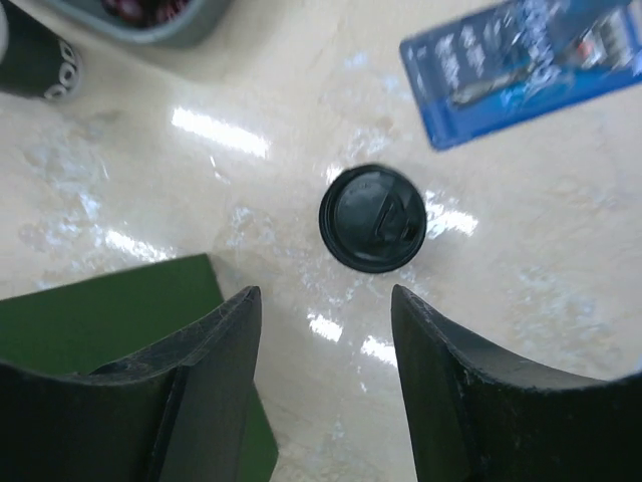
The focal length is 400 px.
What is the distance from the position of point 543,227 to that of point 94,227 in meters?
0.429

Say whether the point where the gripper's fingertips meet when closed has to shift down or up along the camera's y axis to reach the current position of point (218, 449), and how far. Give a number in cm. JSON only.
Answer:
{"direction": "down", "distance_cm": 3.0}

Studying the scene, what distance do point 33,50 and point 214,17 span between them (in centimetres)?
15.0

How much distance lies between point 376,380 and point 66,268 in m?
0.335

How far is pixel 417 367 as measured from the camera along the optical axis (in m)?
0.105

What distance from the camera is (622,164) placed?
0.331 meters

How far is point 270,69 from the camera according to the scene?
1.194 ft

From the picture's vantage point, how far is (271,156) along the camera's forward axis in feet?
1.211

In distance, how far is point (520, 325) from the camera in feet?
1.153

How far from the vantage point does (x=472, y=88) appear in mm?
338

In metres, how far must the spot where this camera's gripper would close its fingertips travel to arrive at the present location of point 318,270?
0.222

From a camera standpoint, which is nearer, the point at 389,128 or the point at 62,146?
the point at 389,128

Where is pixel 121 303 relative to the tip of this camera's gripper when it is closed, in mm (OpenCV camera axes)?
(-128, 17, 96)

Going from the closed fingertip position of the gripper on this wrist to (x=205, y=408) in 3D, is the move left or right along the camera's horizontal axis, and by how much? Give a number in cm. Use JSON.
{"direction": "left", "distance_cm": 2.5}

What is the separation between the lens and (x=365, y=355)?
1.219ft

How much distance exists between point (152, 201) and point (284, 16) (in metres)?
0.215

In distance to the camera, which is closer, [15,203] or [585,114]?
[585,114]

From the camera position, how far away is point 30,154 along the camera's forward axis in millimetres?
401

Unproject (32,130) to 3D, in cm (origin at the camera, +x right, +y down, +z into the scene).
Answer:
(-30.3, -12.0, 39.9)

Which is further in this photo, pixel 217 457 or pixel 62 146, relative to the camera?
pixel 62 146

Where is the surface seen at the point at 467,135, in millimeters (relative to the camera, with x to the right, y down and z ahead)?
(121, -98, 343)

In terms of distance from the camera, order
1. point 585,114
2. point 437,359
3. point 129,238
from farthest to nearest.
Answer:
point 129,238
point 585,114
point 437,359

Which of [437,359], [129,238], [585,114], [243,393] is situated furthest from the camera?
[129,238]

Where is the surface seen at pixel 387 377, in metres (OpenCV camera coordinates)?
(0.055, 0.122, 0.370)

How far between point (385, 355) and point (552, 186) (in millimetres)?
211

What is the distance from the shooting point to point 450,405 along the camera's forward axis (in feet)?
0.250

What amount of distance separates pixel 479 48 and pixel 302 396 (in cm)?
35.4
